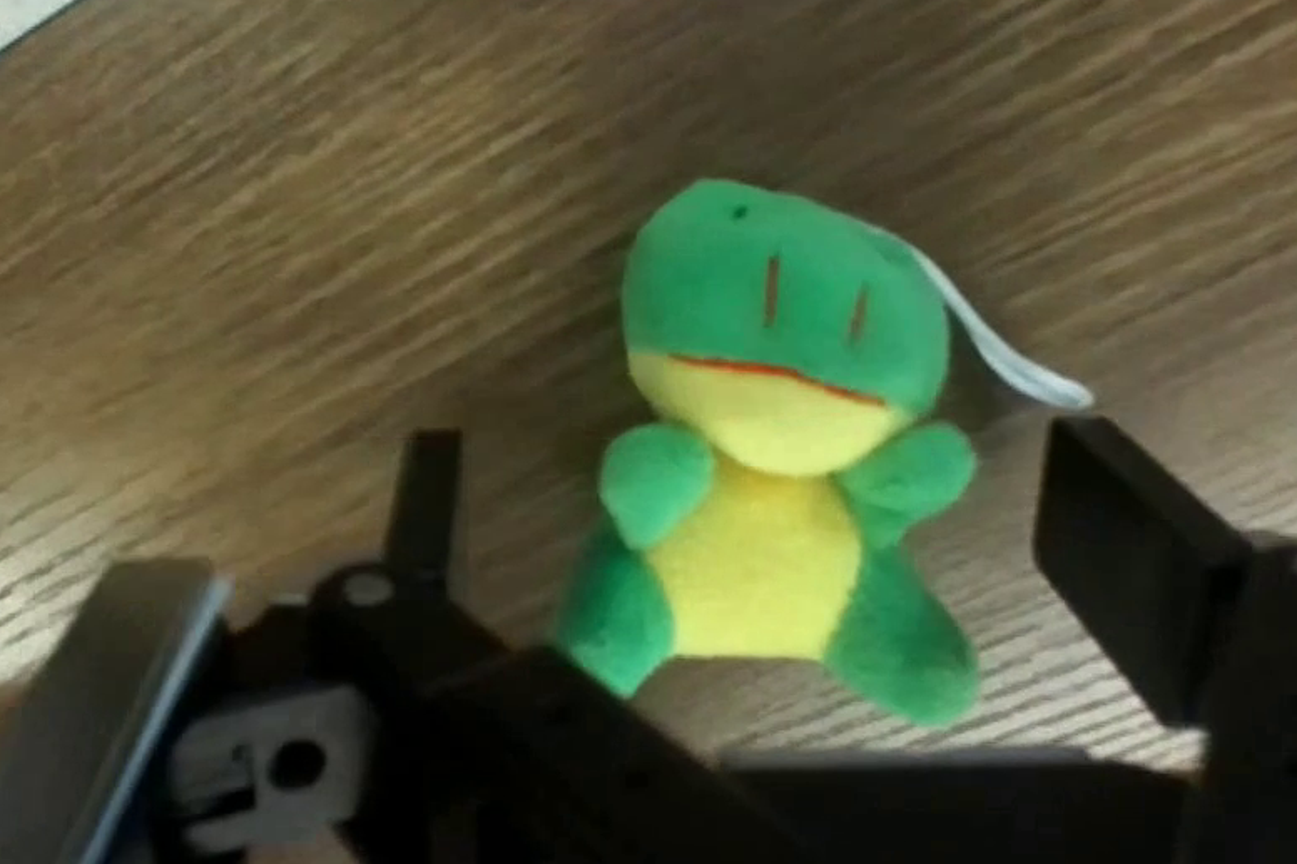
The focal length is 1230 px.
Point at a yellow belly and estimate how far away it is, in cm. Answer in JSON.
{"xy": [761, 557], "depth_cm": 15.2}
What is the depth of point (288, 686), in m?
0.113
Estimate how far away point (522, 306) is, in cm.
16.7
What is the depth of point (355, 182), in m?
0.162
